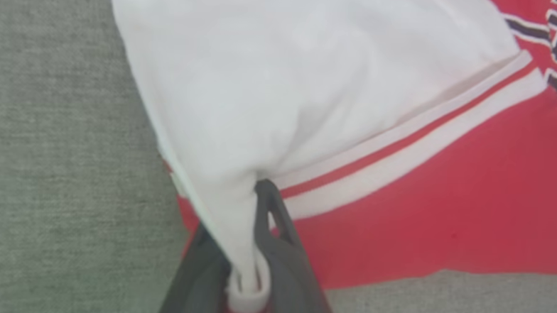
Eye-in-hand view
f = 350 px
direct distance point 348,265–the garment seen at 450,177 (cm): 5.2
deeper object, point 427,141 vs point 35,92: point 427,141
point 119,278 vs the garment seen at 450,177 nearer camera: point 119,278
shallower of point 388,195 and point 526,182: point 388,195
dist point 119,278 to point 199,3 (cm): 9.0
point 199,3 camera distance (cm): 10.8
